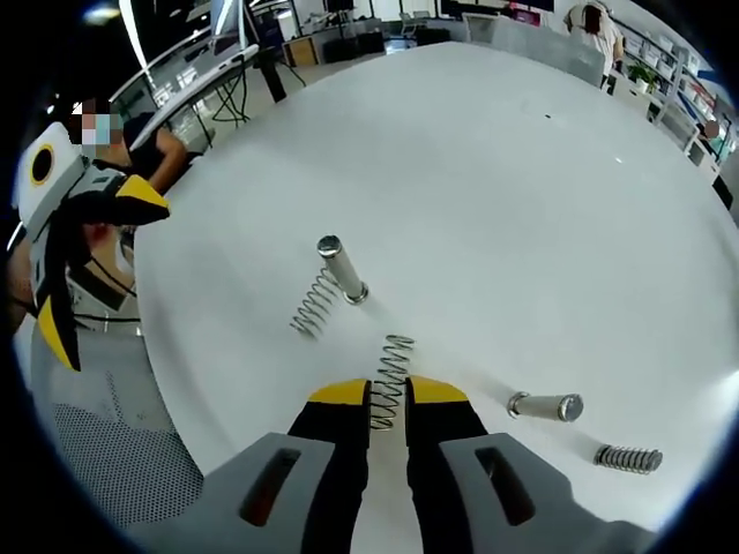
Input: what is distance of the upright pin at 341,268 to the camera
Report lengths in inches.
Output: Estimated at 4.9 inches.
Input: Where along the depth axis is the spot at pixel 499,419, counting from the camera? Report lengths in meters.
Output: Its depth is about 0.110 meters.
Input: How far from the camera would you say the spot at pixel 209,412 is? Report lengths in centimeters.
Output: Somewhere near 13.1 centimeters.
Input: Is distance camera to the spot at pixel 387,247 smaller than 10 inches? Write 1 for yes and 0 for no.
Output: 1
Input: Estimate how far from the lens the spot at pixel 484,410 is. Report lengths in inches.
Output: Estimated at 4.5 inches.
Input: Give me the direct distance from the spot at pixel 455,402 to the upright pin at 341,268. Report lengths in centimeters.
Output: About 8.3 centimeters.
